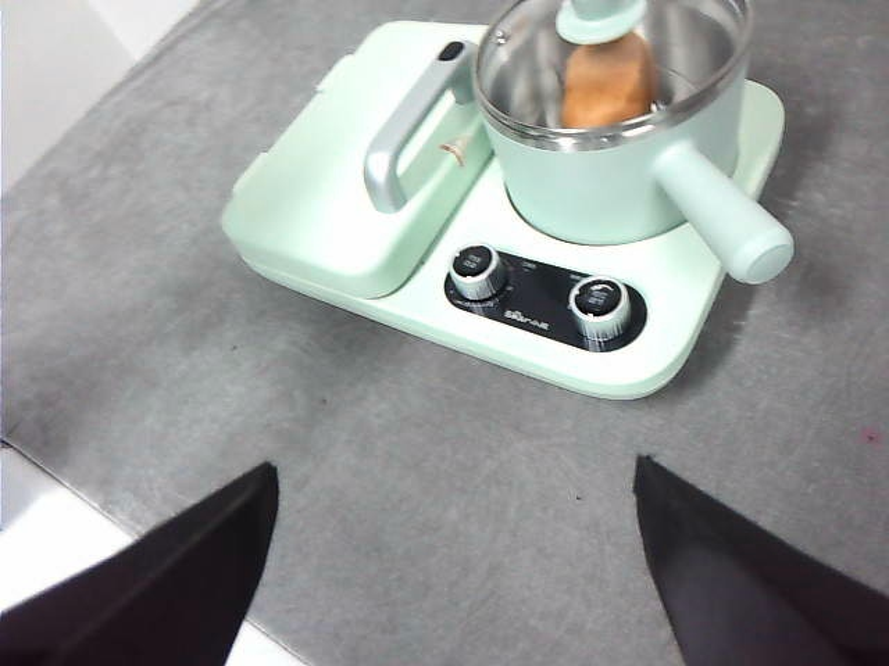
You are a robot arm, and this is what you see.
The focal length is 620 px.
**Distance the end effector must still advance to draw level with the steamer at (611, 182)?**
Approximately 25.3 centimeters.

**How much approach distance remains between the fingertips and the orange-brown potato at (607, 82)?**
Approximately 28.1 centimeters.

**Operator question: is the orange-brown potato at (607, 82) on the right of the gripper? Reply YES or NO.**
YES.

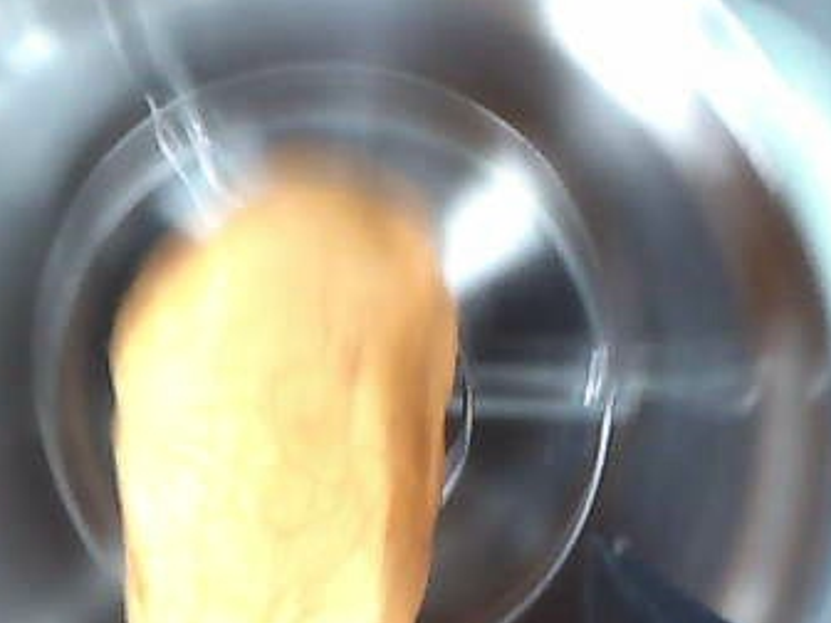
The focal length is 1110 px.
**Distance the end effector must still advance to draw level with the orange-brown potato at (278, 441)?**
Approximately 4.5 centimeters.

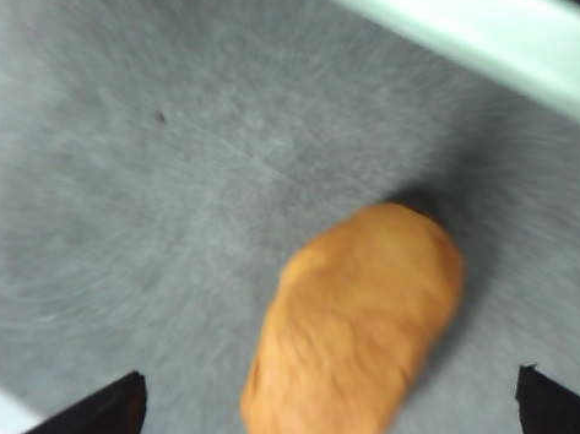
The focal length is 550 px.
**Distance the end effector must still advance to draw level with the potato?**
Approximately 3.2 centimeters.

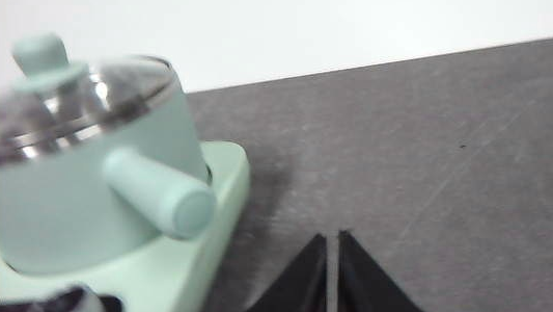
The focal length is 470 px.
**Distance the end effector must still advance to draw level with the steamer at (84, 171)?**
Approximately 14.8 centimeters.

